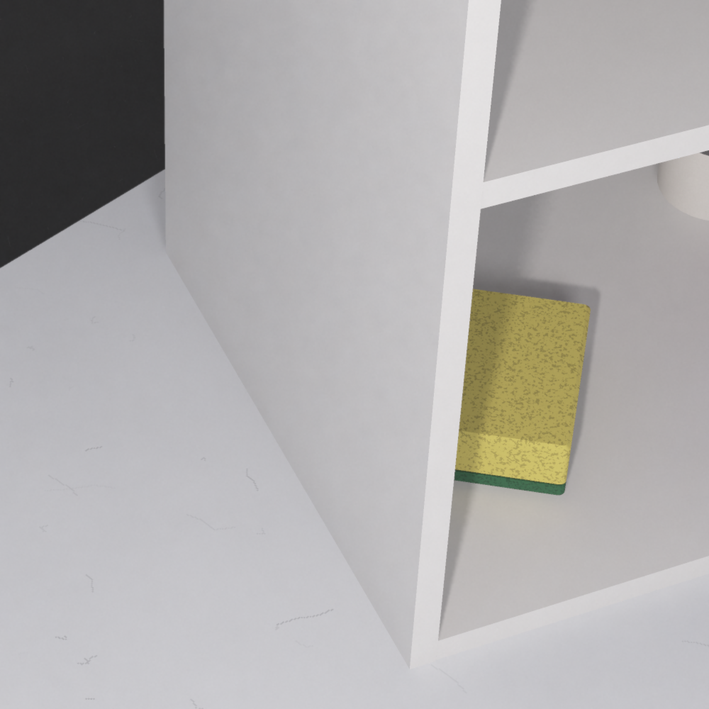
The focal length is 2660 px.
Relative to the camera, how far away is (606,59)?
100.6 cm

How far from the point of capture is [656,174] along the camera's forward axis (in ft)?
4.441

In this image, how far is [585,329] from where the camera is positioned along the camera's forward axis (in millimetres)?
1222

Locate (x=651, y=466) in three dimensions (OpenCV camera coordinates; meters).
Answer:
(0.134, 0.050, 1.201)

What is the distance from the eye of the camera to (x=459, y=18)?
900 mm

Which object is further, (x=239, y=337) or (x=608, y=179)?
(x=608, y=179)

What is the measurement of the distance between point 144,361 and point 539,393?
0.194 metres

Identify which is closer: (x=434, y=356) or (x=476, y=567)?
(x=434, y=356)

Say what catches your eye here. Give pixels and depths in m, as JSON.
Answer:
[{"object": "sponge", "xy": [520, 391], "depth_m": 1.189}]

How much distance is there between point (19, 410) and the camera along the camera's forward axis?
122.7cm

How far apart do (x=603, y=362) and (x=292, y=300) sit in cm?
18.0

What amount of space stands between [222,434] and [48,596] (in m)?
0.124

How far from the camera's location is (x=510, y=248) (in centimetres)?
130.7

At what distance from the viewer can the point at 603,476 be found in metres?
1.195

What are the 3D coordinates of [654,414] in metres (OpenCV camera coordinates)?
(0.138, 0.028, 1.226)

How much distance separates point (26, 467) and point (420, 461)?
23.3 cm

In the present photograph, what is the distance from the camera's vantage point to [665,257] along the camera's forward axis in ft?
4.289

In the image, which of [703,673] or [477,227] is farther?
[703,673]
